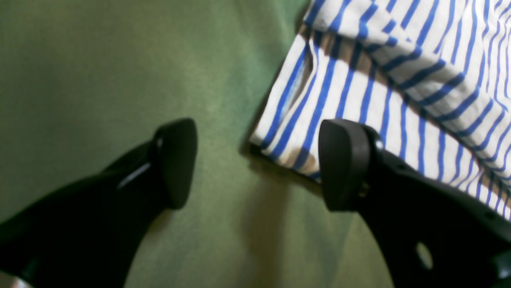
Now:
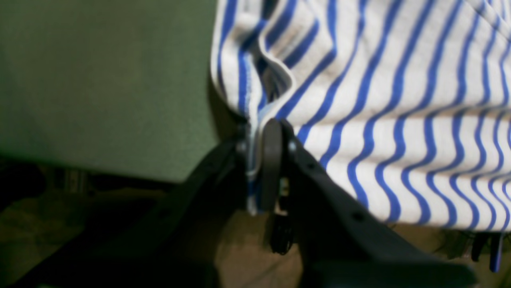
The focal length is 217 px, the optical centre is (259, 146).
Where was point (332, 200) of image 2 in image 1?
on the gripper
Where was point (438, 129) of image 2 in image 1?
out of view
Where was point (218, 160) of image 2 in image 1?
on the gripper
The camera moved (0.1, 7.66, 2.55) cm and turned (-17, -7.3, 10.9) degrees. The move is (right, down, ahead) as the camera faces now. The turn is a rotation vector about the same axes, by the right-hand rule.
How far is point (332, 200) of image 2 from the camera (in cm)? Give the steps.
In image 1: it moves with the camera, so can't triangulate
Estimated depth ~ 6.8 cm
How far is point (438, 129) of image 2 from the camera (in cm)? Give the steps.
In image 1: out of view, so can't triangulate
Estimated depth ~ 14.9 cm
